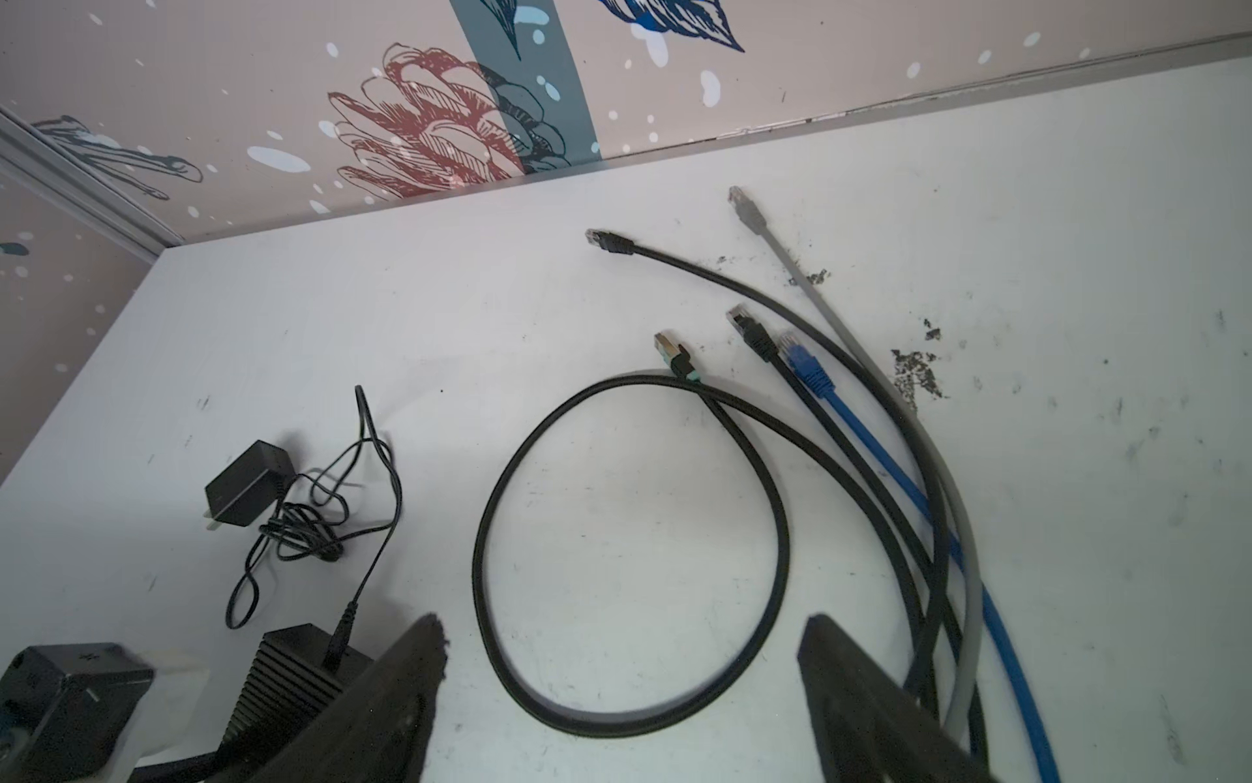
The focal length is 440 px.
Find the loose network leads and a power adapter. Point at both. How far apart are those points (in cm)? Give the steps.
Loose network leads: at (874, 434), depth: about 24.9 cm
Power adapter: at (246, 483), depth: about 32.1 cm
Offset in the image plane: about 42.1 cm
Depth offset = 32.1 - 24.9 = 7.2 cm
Straight-line distance = sqrt(offset in the image plane^2 + depth offset^2) = sqrt(42.1^2 + 7.2^2) = 42.7 cm
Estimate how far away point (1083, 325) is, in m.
0.25
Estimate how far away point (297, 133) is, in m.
0.47
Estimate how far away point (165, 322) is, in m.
0.50
